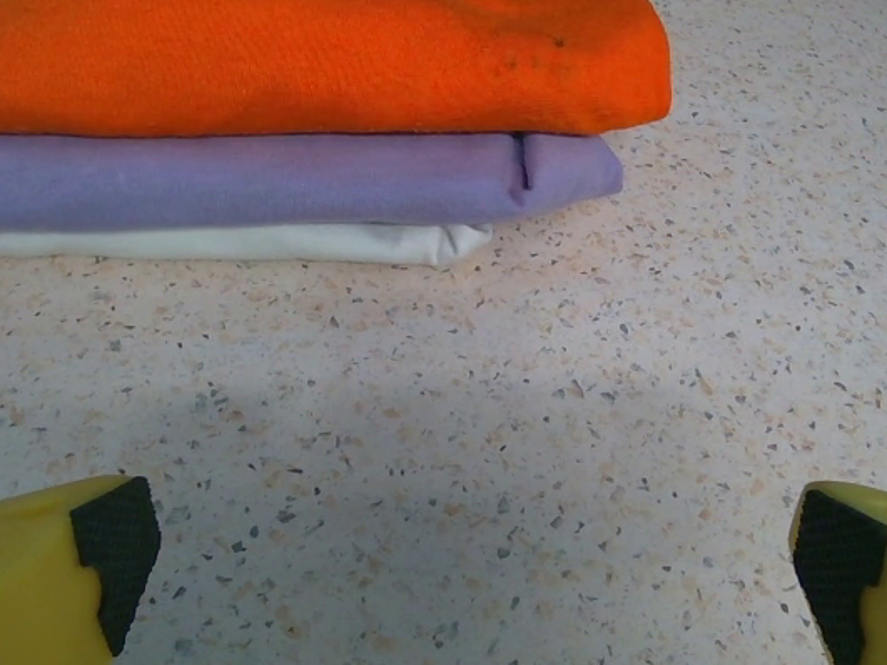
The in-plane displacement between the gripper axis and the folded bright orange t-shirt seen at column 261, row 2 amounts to 6 cm to the left and 6 cm up.
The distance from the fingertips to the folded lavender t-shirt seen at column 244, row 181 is 12 cm.
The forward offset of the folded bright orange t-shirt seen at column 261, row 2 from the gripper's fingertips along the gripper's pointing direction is 12 cm.
